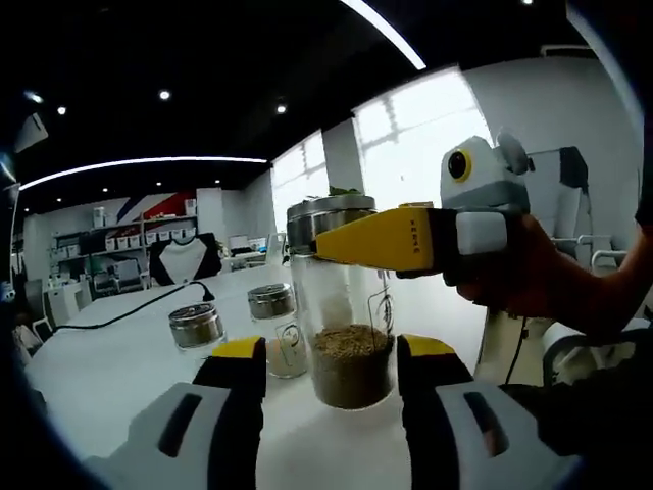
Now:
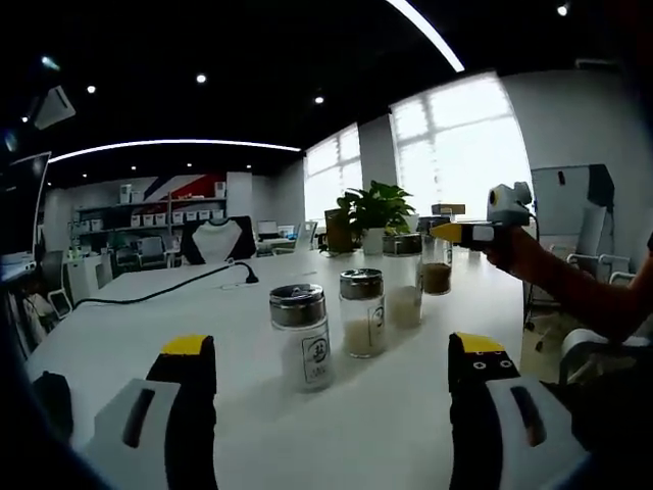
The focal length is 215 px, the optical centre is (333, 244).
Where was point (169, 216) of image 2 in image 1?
[143, 238]
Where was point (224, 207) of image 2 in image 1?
[196, 225]
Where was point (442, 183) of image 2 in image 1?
[408, 182]
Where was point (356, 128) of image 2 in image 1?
[320, 134]
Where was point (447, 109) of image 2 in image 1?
[410, 108]
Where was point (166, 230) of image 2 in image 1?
[141, 252]
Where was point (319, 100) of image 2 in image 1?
[282, 109]
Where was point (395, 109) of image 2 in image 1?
[358, 113]
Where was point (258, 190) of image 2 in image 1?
[228, 205]
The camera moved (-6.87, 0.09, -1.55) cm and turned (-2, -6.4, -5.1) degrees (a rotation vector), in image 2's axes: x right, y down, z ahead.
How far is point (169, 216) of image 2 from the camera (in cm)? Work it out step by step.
In image 1: (143, 238)
Lens distortion: too large to triangulate
Estimated depth ~ 360.5 cm
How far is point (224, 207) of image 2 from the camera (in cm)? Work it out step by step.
In image 1: (196, 225)
Lens distortion: too large to triangulate
Estimated depth ~ 456.3 cm
